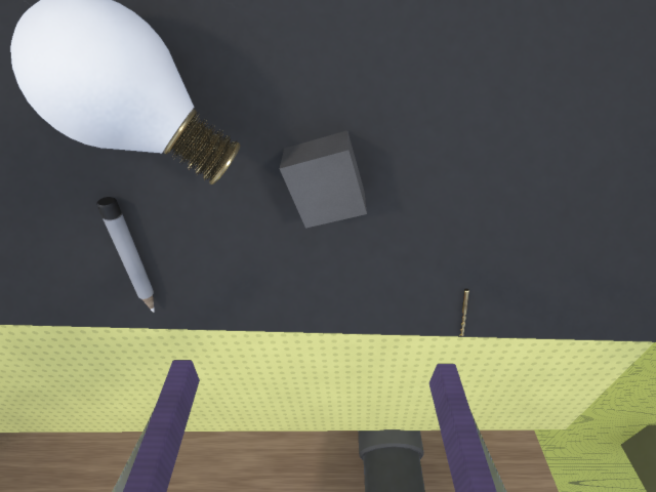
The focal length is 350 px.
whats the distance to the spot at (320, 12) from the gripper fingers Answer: roughly 15.1 cm
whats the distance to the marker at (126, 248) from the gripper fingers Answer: roughly 18.6 cm
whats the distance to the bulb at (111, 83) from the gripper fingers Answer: roughly 12.6 cm
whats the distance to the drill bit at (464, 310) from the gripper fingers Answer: roughly 20.8 cm
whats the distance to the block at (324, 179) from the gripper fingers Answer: roughly 10.3 cm
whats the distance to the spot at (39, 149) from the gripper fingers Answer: roughly 20.8 cm
